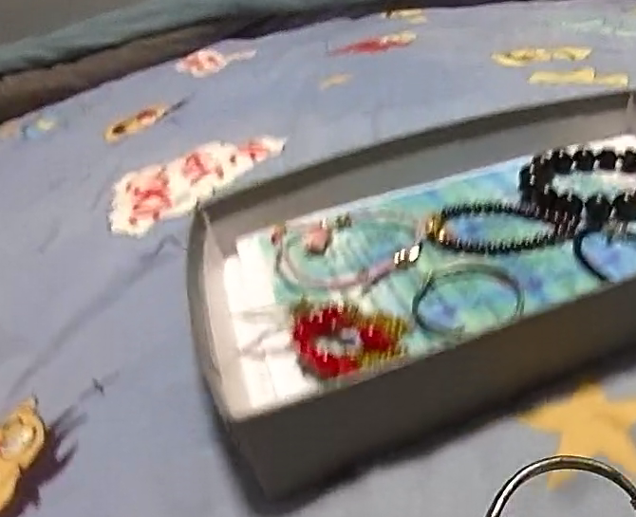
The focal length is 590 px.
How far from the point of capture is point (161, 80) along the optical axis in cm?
91.2

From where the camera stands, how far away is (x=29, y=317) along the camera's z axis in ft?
1.083

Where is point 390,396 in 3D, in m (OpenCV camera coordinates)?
(0.021, 0.040, 0.165)

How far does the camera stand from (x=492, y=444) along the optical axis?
0.168 metres

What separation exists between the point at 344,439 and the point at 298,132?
365 mm

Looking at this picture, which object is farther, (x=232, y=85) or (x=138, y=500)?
(x=232, y=85)

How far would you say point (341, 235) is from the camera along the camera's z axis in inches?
12.41

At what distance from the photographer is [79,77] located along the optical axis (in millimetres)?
1082

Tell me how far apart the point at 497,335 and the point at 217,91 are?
0.653 metres

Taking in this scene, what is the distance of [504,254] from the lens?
0.857 ft

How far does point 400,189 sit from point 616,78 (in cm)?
31.8

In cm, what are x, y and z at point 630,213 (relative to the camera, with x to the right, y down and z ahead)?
(15.4, -2.8, 26.6)

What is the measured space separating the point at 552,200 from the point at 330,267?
0.389 ft

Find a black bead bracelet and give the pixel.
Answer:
(595, 178)

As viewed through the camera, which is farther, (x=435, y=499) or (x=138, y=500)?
(x=138, y=500)

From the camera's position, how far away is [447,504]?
0.155 metres

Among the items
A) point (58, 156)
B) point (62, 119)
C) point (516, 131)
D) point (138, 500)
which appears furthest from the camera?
point (62, 119)

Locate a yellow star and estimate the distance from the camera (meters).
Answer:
(595,419), 0.166 meters

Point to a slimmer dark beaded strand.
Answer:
[488, 234]

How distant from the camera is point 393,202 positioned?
0.336 meters
